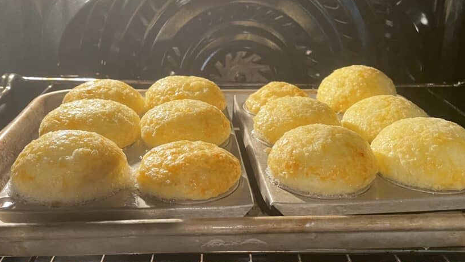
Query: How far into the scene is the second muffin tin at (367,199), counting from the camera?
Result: Approx. 513 millimetres.
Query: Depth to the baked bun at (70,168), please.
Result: Approx. 506 millimetres.
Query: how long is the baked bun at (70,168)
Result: Approx. 93 millimetres.
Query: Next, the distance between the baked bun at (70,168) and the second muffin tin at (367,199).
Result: Approx. 237 millimetres.
